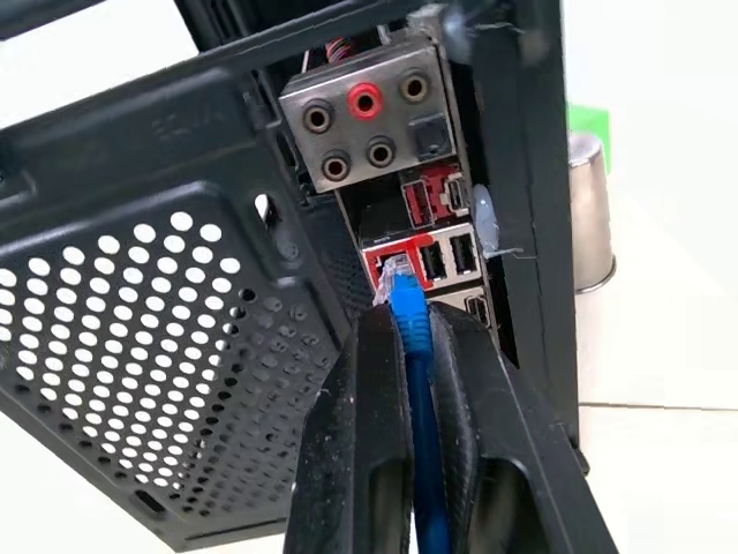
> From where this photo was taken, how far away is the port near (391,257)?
roughly 123 millimetres
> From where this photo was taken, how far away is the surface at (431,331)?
roughly 90 millimetres
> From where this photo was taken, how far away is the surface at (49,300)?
roughly 122 millimetres
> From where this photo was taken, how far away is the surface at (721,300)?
roughly 225 millimetres
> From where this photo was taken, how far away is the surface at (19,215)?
roughly 108 millimetres
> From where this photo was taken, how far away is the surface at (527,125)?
roughly 99 millimetres
